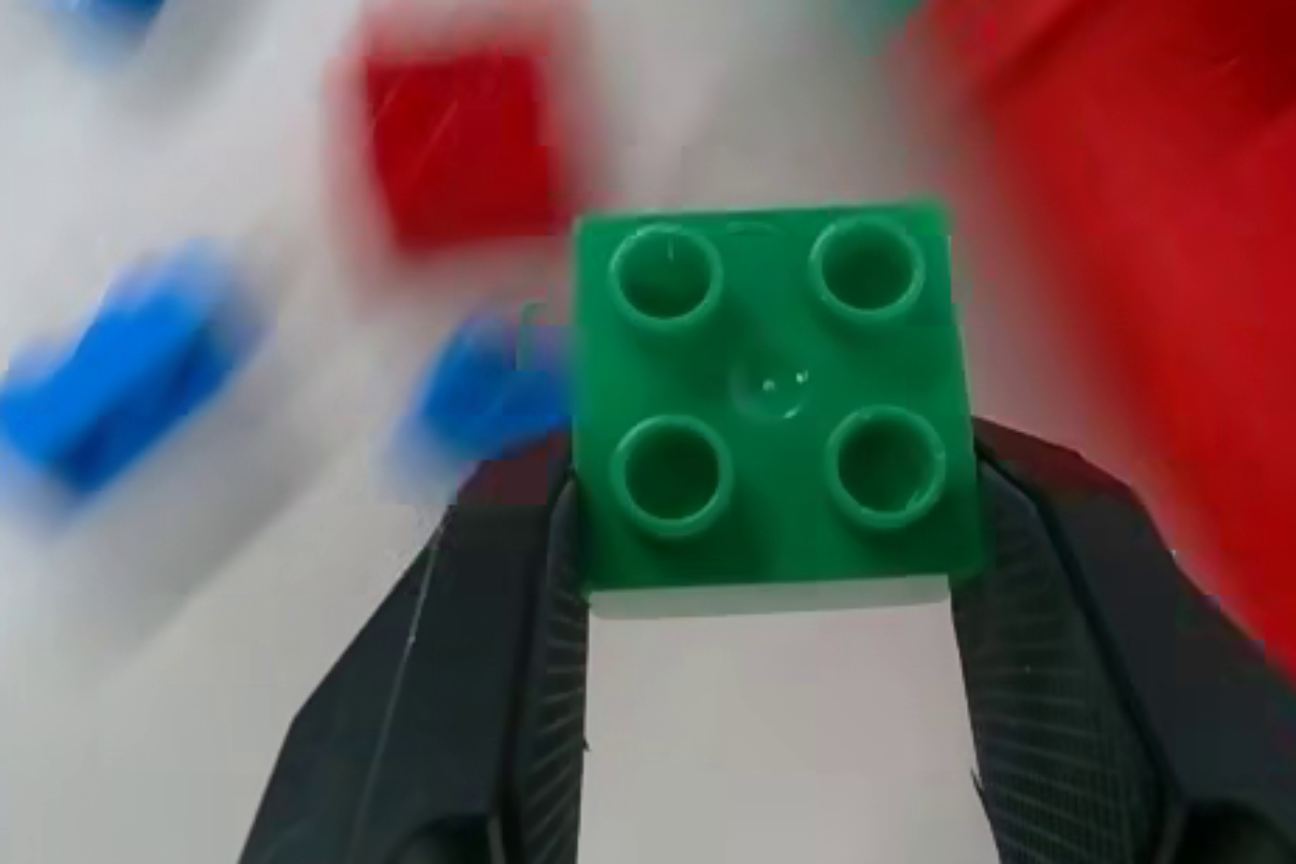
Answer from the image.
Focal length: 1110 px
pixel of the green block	(781,408)
